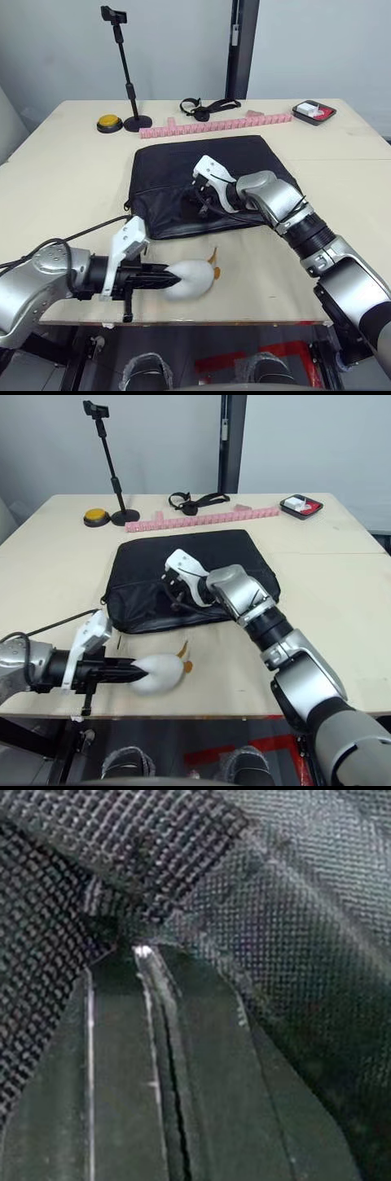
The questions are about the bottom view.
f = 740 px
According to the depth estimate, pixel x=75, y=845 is 93 millimeters from the camera.
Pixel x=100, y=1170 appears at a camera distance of 62 millimeters.
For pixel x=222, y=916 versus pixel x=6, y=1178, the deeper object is pixel x=222, y=916.
